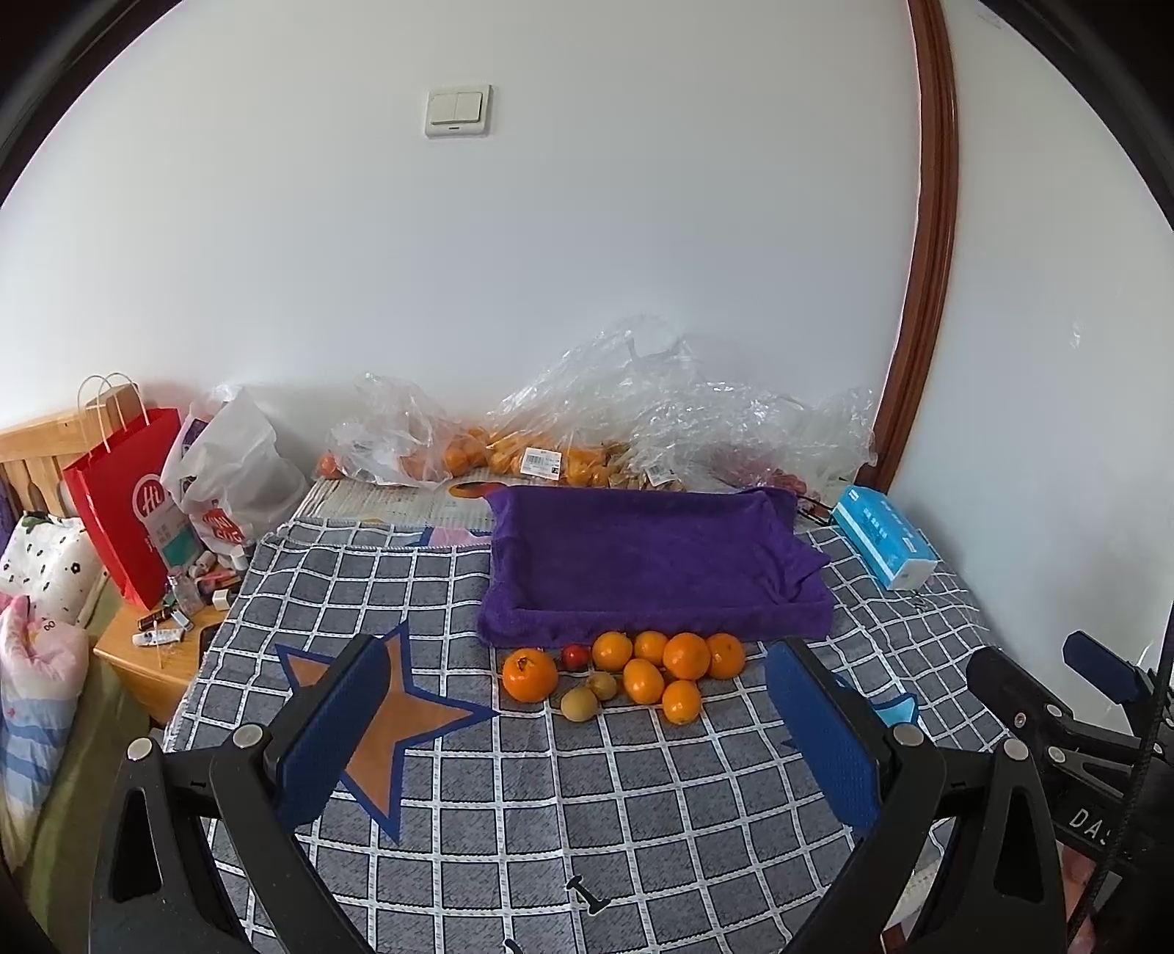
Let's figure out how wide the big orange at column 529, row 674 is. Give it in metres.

The big orange at column 529, row 674: about 0.044 m.

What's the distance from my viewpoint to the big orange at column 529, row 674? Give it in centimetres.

That's 31.7 cm.

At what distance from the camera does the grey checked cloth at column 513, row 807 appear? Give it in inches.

I'd estimate 9.8 in.

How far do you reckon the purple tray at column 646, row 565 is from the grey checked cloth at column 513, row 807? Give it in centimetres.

That's roughly 29.2 cm.

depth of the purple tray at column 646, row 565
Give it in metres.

Roughly 0.480 m.

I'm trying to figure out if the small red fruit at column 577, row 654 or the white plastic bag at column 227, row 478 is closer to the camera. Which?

Looks like the small red fruit.

